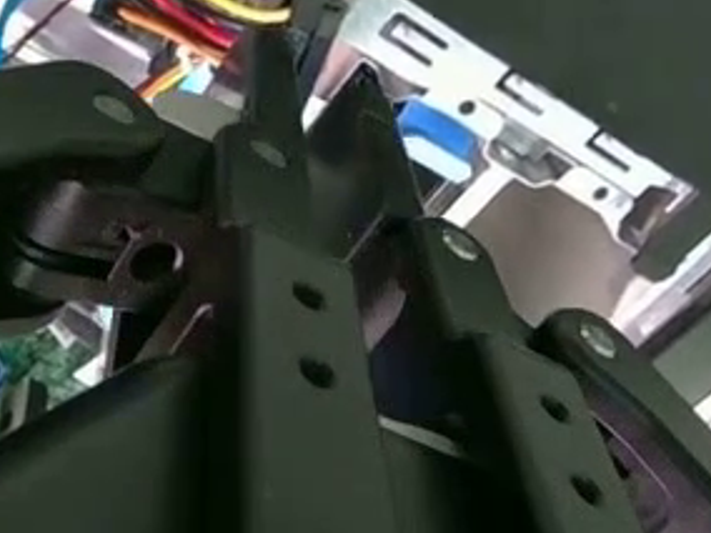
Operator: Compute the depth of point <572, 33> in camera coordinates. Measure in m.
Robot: 0.168 metres.
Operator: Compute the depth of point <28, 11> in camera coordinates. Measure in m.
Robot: 0.330 metres.
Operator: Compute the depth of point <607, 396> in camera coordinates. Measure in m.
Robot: 0.119 metres.
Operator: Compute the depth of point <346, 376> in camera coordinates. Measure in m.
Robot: 0.086 metres.
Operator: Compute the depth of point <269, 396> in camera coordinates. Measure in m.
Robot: 0.079 metres.
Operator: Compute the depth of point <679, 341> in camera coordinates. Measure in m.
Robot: 0.214 metres.
